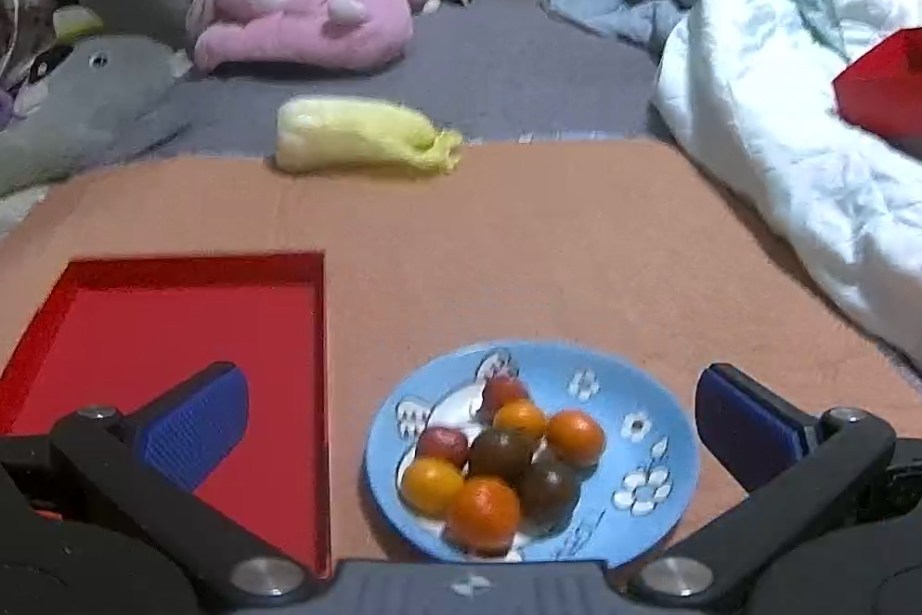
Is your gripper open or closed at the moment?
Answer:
My gripper is open, with its two jaws spread wide apart.
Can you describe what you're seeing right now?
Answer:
I see my gripper over an orange-brown surface with a red tray on the left and a blue flowered plate of small round fruits or tomatoes, with a yellow-green cabbage, plush toys and white fabric farther back.
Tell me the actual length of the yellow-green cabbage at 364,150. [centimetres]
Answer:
21.5 cm
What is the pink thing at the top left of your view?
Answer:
It is a pink stuffed toy.
